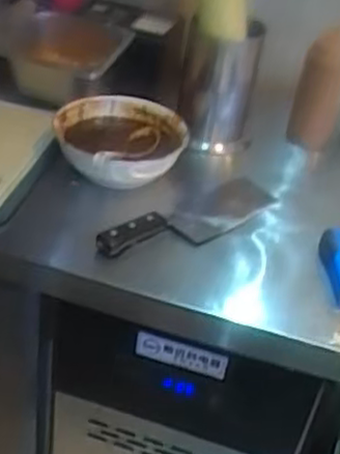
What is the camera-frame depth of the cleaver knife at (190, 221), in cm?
97.8
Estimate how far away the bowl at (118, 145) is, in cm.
105.5
